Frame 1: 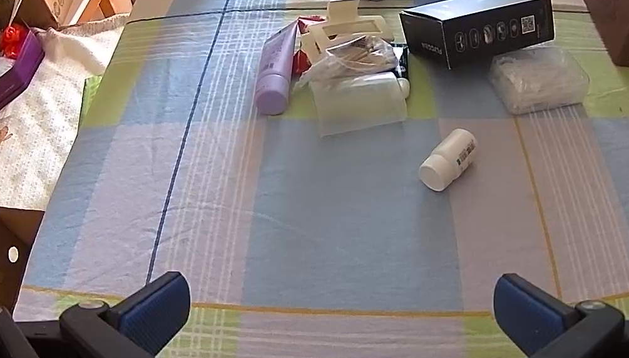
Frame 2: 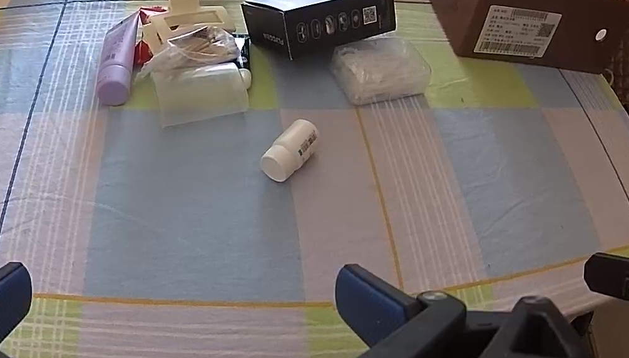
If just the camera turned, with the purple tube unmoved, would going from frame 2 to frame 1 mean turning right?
No
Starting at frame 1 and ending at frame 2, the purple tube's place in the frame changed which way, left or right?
Left
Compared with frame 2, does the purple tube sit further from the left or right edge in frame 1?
Left
